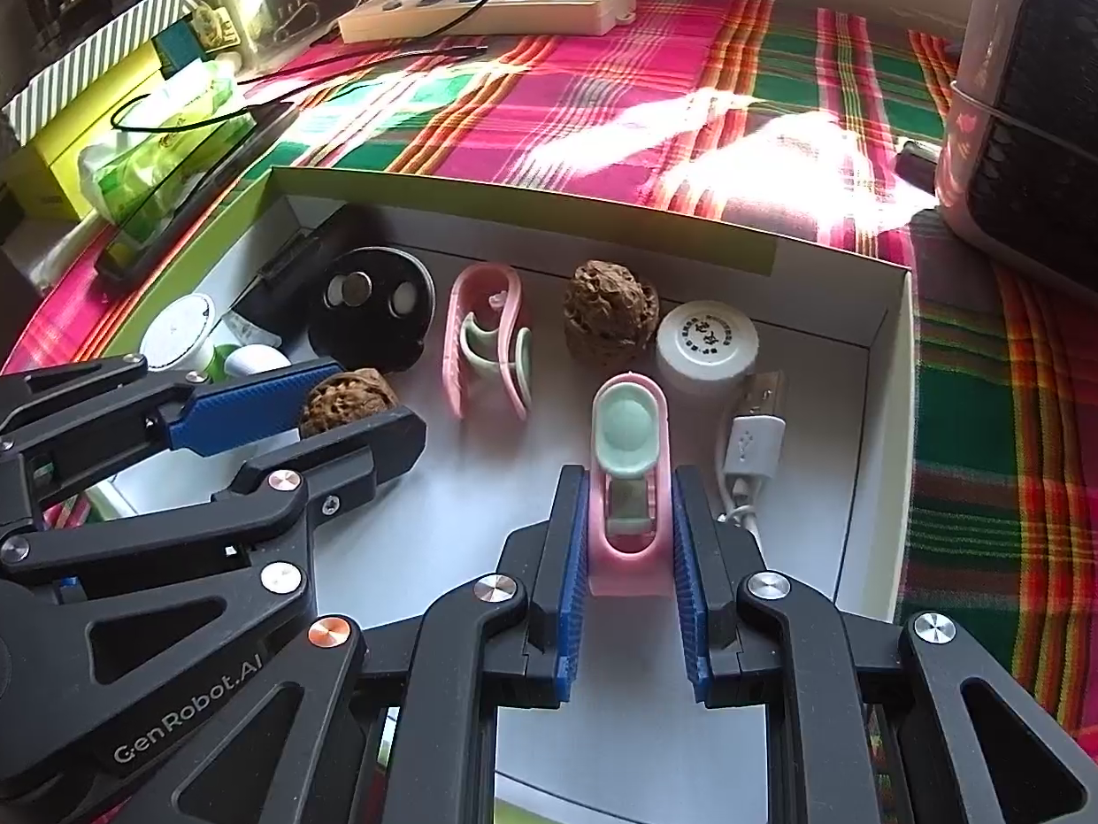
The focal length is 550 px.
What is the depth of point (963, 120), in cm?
15.4
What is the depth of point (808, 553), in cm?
12.1
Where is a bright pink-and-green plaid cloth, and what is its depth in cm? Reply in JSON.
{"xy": [1067, 496], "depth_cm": 12.1}
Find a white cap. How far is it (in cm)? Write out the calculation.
Position in the image: (708, 345)
Edges: (656, 349), (758, 349)
Size in pixels = 758 - 656 = 102 px
Physical size ≈ 2.6 cm
Distance from the camera = focal length × physical size / size in pixels = 550 × 2.6 / 102 = 14.0 cm
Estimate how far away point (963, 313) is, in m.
0.166
